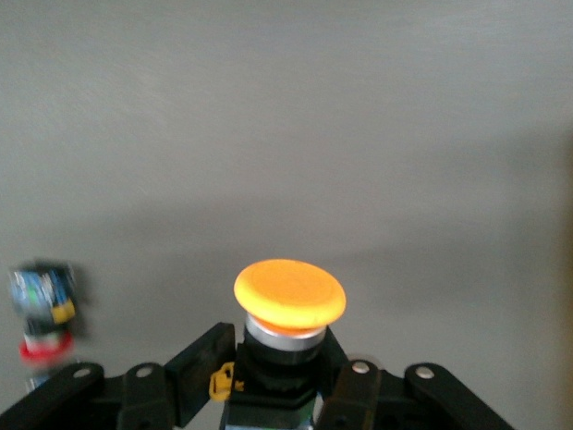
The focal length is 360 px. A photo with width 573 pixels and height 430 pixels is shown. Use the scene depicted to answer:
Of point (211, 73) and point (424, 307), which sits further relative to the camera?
point (424, 307)

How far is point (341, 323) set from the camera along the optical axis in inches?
12.06

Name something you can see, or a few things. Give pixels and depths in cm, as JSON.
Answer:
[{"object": "orange-capped push-button switch", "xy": [290, 312], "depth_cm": 11.1}]

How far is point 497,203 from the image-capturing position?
267mm

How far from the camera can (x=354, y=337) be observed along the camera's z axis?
1.014ft

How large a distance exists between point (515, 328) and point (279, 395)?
263 mm

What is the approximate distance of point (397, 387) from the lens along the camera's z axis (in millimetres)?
106

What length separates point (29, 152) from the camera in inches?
11.29

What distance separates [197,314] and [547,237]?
0.291 meters

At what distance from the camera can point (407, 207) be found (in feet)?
0.900

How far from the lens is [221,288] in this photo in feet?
1.003

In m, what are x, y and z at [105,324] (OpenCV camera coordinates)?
(-0.166, 0.100, 0.326)

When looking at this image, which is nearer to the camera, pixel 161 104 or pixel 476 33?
pixel 476 33

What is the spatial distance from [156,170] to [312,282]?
0.201 m

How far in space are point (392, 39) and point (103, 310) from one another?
1.068ft

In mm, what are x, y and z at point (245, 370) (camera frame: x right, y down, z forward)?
(-14, 52, 120)

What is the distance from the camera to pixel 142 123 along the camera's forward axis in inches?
10.76

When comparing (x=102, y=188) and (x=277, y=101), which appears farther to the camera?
(x=102, y=188)
